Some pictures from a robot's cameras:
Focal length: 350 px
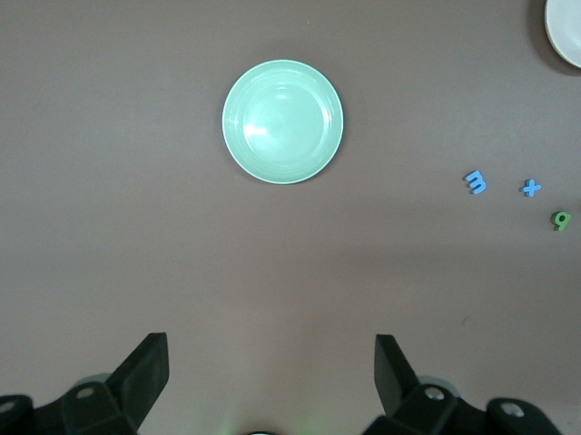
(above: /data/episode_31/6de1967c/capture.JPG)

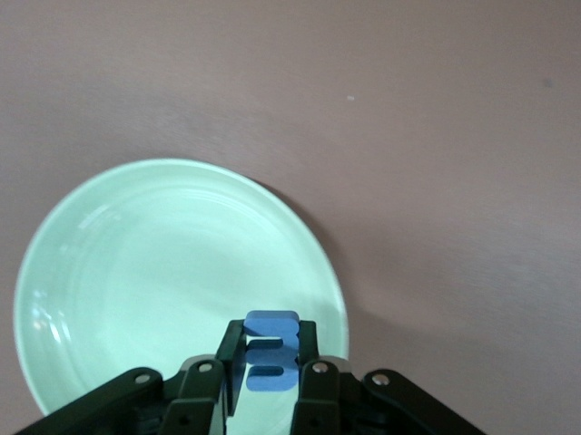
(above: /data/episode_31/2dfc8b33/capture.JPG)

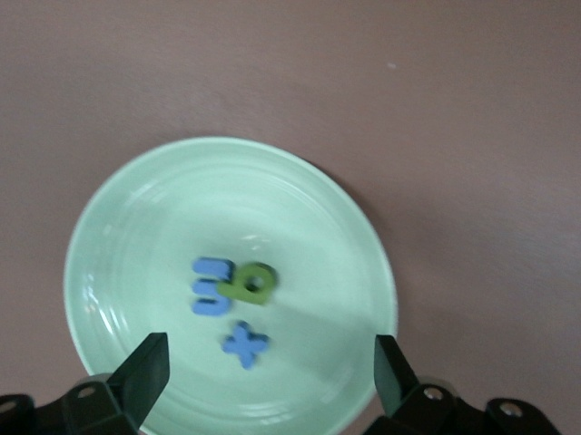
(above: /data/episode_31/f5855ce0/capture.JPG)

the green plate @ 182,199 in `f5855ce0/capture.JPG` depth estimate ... 9 inches.
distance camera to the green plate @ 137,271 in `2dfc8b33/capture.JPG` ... 9 inches.
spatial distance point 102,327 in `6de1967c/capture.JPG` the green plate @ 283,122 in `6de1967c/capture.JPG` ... 20 inches.
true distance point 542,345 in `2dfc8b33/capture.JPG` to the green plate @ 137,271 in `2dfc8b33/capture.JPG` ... 10 inches.
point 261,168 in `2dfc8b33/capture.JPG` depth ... 9 inches.
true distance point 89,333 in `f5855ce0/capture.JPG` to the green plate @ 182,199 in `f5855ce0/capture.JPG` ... 4 inches.
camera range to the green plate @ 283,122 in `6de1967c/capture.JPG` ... 24 inches.
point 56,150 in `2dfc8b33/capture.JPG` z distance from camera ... 9 inches.
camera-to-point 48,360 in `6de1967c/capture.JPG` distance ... 27 inches.
